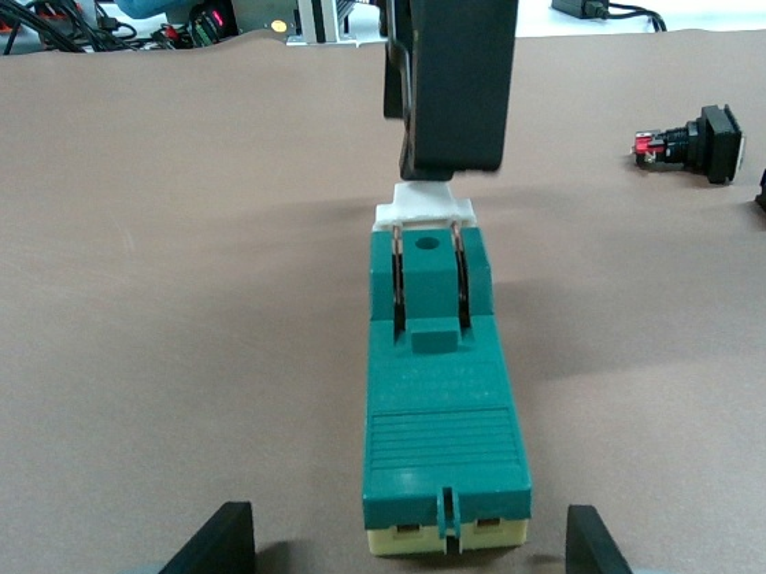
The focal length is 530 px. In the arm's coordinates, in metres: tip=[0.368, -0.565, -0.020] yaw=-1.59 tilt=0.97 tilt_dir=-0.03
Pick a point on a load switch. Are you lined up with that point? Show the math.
Load switch: at (441, 411)
Where the gripper would land if lowered straight down: (409, 535)
Error right in the picture ≈ 0.011 m
Error up in the picture ≈ 0.014 m
Picture right, in the arm's axes = (cos(yaw), sin(yaw)) = (cos(-1.59), sin(-1.59)) = (-0.019, -1.000)
Picture up, in the arm's axes = (-sin(yaw), cos(yaw)) = (1.000, -0.019)
Move = error right × picture right + error up × picture up = 0.011 × (-0.019, -1.000) + 0.014 × (1.000, -0.019) = (0.014, -0.011) m
Goal = tip + move = (0.368, -0.565) + (0.014, -0.011) = (0.382, -0.576) m
Distance to move = √(0.014² + (-0.011)²) = 0.018 m
Lined up (within 0.02 m)? 0.018 < 0.02, so yes
